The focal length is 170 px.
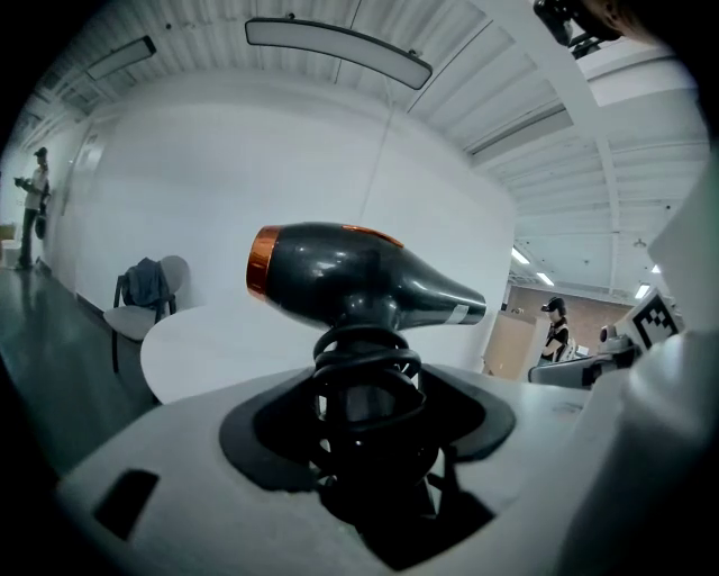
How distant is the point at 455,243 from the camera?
4.762 feet

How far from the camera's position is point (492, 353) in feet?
4.90

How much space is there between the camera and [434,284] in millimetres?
126

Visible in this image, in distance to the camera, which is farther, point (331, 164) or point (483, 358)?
point (483, 358)

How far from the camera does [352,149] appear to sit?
108.2 cm

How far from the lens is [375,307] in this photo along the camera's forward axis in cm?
10.5

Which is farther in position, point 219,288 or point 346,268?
point 219,288

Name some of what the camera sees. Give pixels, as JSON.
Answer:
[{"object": "handle", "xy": [362, 403]}]

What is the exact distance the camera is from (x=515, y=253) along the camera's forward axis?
2.48 m

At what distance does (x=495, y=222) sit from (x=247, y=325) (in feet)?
8.70

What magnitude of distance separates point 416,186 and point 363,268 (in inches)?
59.03

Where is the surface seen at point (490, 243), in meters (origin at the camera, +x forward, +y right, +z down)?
(1.616, 1.445, -0.488)

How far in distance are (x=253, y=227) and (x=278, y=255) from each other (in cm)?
115.6

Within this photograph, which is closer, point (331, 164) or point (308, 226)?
point (308, 226)

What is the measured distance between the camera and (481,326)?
1.71 meters

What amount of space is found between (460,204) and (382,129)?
0.98m

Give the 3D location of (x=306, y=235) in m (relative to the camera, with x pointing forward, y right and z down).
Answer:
(0.108, -0.037, -0.034)

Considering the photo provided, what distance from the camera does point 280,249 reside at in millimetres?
104
